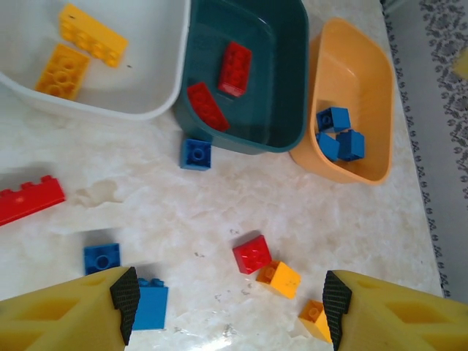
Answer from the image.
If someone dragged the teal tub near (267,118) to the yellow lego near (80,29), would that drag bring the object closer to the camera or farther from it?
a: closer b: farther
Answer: a
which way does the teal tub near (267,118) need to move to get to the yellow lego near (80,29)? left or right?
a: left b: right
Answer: a
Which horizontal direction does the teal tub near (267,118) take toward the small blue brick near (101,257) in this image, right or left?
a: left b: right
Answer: a
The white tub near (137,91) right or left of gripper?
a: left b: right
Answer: a
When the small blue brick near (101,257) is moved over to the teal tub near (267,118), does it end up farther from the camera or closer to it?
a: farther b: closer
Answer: a
